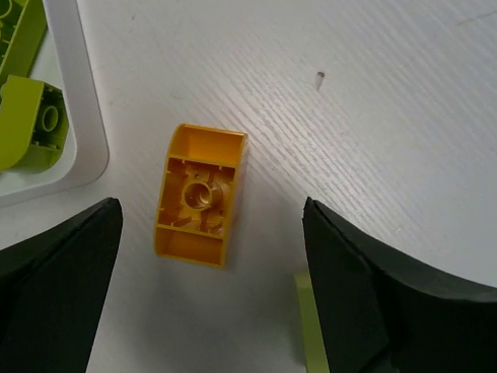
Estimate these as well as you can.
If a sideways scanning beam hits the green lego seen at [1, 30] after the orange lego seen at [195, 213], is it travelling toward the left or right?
Left
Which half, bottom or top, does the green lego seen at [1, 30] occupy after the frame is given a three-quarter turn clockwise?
Bottom
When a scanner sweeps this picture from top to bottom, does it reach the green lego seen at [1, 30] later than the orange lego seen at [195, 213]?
No
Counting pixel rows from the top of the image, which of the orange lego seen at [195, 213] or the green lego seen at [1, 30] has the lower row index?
The green lego
